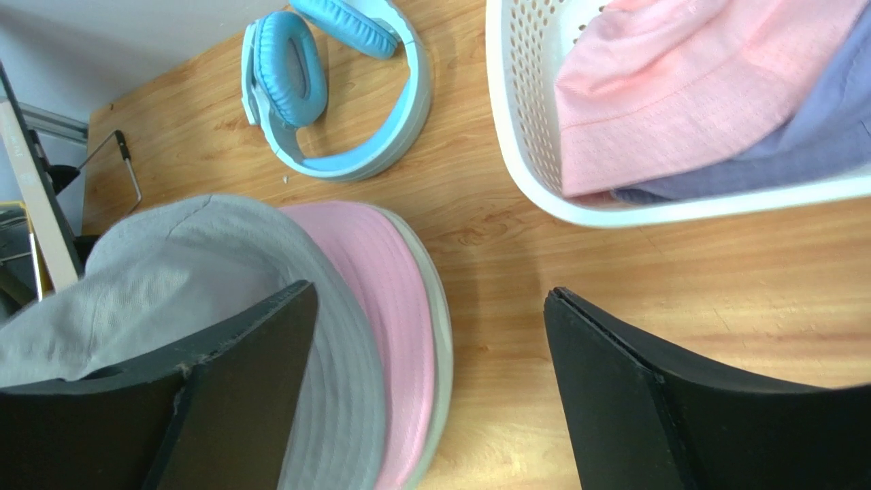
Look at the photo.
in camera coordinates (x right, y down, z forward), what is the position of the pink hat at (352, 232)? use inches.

-1.8, -0.3, 10.1

